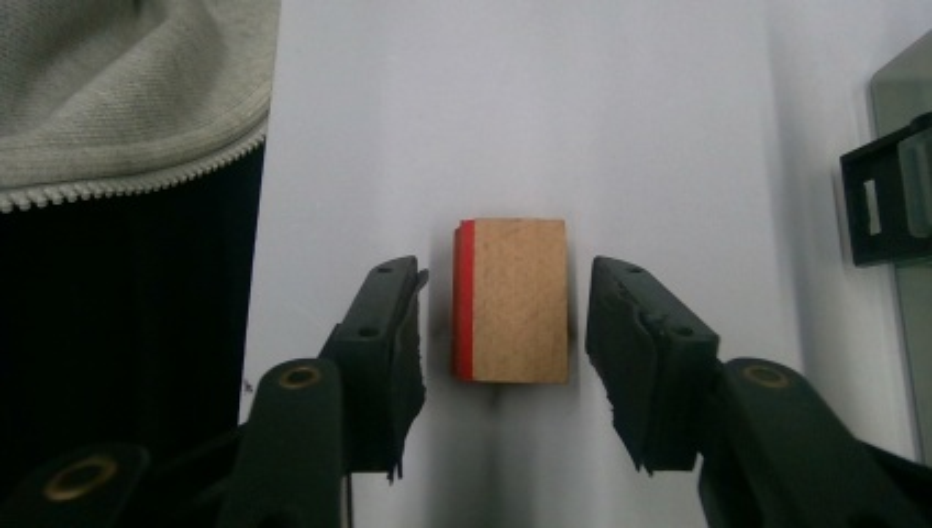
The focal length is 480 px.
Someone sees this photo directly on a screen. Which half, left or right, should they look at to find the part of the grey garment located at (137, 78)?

Left

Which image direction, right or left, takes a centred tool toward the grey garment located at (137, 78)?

Left

